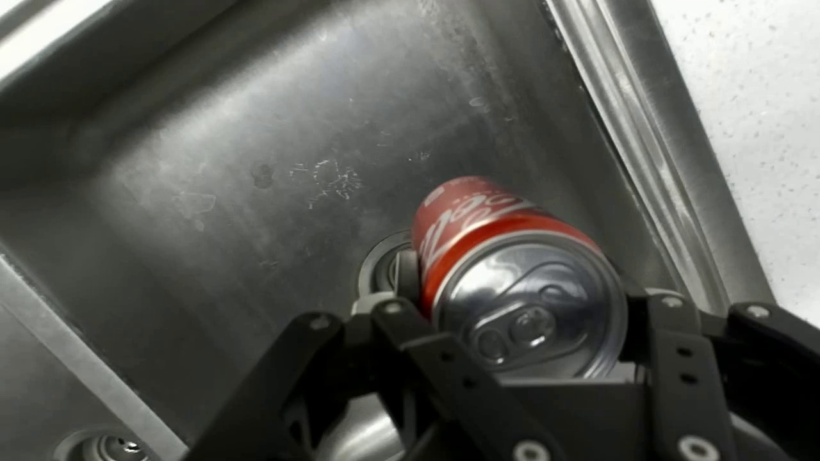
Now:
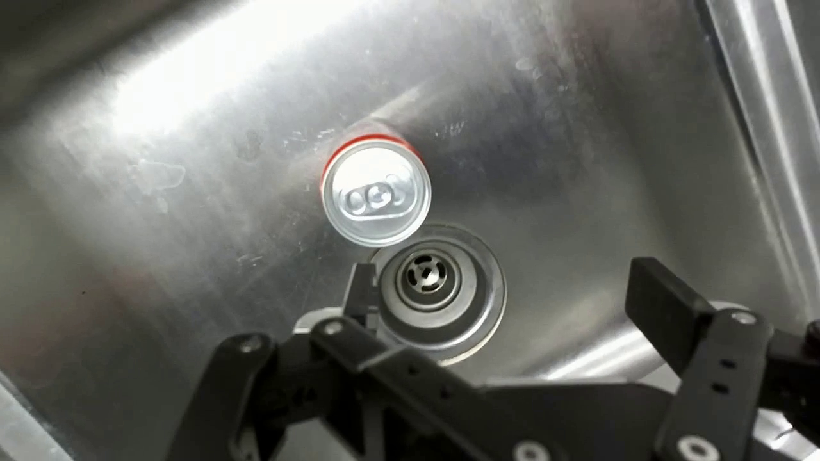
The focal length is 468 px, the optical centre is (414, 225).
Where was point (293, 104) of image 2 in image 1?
[296, 143]
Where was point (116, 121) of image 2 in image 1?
[161, 163]
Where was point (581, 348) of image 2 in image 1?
hidden
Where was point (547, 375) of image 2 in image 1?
hidden
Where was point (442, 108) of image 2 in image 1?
[412, 139]
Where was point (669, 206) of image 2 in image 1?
[595, 210]
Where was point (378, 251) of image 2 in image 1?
[370, 252]
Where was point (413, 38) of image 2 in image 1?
[386, 87]
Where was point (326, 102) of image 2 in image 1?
[321, 140]
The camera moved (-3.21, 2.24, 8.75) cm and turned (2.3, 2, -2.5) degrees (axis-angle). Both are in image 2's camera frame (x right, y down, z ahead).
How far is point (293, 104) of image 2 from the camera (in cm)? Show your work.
Match in image 1: (296, 143)
Lens distortion: small
With the camera's turn undone = (296, 143) rotated by (-2.3, -2, 2.5) degrees = (283, 156)
Disparity in y = 156 - 104 = 52 px
Pixels from centre = 156 - 225 = -69 px
Depth = (focal length × move down - pixels from centre × move ahead) / disparity = (468 × 2.24 - (-69) × 8.75) / 52 = (1048.32 - (-603.75)) / 52 = 1652.07 / 52 = 31.8 cm
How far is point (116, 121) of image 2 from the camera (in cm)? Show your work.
Match in image 1: (161, 163)
Lens distortion: small
With the camera's turn undone = (161, 163) rotated by (-2.3, -2, 2.5) degrees = (143, 170)
Disparity in y = 170 - 121 = 49 px
Pixels from centre = 170 - 225 = -55 px
Depth = (focal length × move down - pixels from centre × move ahead) / disparity = (468 × 2.24 - (-55) × 8.75) / 49 = (1048.32 - (-481.25)) / 49 = 1529.57 / 49 = 31.2 cm
